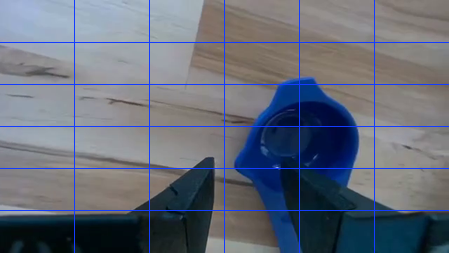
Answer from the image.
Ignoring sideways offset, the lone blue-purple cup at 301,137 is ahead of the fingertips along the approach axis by 17 mm.
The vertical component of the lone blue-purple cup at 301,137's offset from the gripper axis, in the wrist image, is 8 mm up.
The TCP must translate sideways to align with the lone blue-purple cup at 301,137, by 28 mm to the right.
